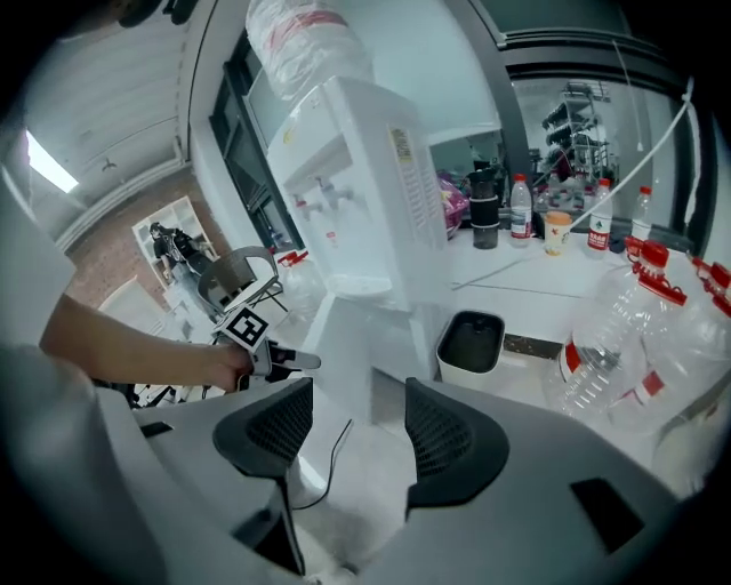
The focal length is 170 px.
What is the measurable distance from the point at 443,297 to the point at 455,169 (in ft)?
2.060

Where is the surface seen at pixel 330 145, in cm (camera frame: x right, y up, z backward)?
(-5.7, 24.8, -23.8)

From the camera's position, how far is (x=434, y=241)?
412 millimetres

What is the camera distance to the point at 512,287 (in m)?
0.437

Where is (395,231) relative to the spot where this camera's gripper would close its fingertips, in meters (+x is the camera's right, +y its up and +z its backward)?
(0.061, 0.160, -0.184)

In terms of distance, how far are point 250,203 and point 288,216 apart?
0.820 m

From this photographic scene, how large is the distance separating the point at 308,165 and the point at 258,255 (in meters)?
1.060

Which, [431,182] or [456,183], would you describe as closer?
[431,182]

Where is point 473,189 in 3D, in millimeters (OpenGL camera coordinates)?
(337, 321, -438)

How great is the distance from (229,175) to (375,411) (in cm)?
282.3

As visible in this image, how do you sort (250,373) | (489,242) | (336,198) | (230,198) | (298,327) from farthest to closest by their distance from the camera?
(230,198) → (298,327) → (489,242) → (336,198) → (250,373)

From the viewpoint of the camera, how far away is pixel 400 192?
28.6 centimetres

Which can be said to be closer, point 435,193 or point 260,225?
point 435,193

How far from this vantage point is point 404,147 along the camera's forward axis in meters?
0.277

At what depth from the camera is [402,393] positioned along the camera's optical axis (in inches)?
22.88

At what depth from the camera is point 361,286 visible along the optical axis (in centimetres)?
41.3

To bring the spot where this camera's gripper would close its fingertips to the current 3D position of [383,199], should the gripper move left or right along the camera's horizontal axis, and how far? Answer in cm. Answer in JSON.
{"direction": "right", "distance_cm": 3.7}

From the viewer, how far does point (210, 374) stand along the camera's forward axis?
190 millimetres

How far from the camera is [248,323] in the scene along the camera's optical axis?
0.247 meters

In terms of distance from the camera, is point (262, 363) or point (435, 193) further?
point (435, 193)

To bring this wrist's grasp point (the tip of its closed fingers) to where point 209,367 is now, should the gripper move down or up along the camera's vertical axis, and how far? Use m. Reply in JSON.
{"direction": "down", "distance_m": 0.056}

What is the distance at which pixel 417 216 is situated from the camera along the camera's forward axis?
0.337 m

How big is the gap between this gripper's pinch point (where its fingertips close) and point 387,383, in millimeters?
620

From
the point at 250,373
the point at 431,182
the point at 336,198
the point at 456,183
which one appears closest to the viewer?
the point at 250,373

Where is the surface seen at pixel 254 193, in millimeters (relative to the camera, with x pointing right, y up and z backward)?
(-1334, 1194, -1716)

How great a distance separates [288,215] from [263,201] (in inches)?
18.21

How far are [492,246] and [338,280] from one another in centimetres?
52.2
